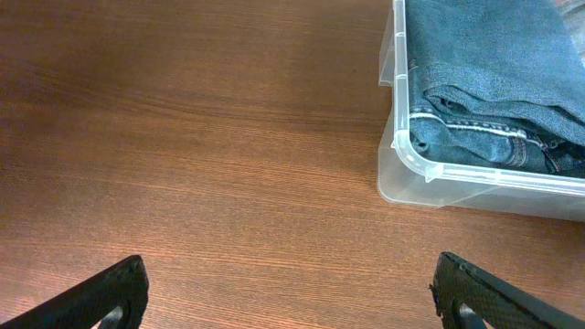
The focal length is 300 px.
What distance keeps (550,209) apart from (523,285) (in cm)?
8.6

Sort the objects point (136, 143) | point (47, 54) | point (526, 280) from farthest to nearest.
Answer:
1. point (47, 54)
2. point (136, 143)
3. point (526, 280)

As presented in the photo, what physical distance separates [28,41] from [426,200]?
618 millimetres

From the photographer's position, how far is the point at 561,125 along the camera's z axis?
0.242 meters

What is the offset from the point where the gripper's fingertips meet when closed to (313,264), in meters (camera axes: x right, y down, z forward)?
(0.023, 0.074, 0.226)

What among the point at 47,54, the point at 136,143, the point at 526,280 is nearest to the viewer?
the point at 526,280

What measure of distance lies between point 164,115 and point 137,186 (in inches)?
4.07

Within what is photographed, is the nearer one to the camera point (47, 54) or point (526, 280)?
point (526, 280)

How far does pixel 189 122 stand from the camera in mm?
395

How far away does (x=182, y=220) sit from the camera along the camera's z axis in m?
0.341

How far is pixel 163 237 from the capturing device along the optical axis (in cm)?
33.3

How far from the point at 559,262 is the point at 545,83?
7.92 inches

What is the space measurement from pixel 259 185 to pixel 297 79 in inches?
6.59

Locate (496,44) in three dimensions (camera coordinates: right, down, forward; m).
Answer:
(0.203, -0.120, 0.292)

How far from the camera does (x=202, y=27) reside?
1.530ft

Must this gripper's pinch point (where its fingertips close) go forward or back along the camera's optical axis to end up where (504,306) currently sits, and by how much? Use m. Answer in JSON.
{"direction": "back", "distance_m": 0.030}

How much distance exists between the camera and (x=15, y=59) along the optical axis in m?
0.440

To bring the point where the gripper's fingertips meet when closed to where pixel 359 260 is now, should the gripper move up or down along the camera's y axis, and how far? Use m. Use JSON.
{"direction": "down", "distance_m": 0.070}

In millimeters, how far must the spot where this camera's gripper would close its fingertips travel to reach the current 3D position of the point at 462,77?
227

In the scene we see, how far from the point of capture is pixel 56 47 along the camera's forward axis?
45.1cm

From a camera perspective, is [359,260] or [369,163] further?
[369,163]

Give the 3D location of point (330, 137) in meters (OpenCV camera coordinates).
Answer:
(0.048, -0.036, 0.385)

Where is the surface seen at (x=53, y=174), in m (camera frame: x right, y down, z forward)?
(-0.298, 0.011, 0.365)

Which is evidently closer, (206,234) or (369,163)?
(206,234)

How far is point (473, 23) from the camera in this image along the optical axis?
306 millimetres

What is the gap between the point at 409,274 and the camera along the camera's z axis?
1.038 feet

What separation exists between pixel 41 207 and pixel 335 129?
1.212 ft
